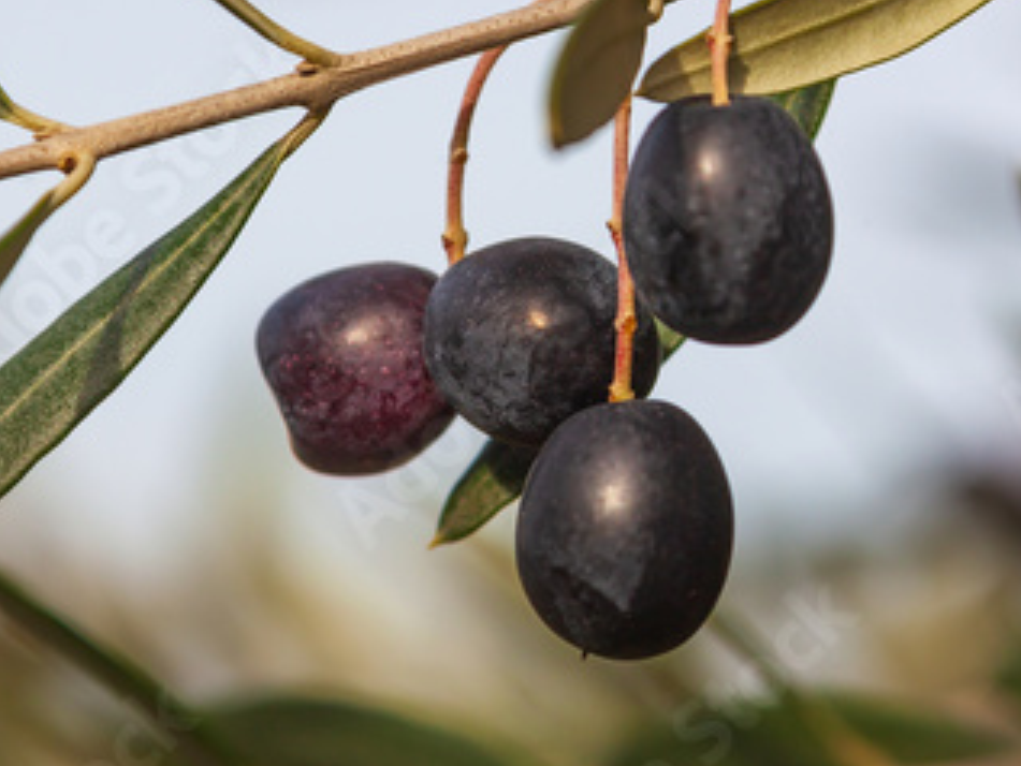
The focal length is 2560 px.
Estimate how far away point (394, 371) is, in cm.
24.3
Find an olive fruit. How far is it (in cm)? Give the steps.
Location: (626, 529)
Edge pixels: (610, 658), (639, 400)
Size in the image = √((639 − 610)² + (658 − 400)²) = 260 px
Actual size ≈ 2.1 cm
Depth = focal length × actual size ÷ size in the image = 2560 × 2.1 ÷ 260 = 20.7 cm
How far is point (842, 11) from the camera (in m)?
0.215
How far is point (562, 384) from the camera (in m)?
0.225
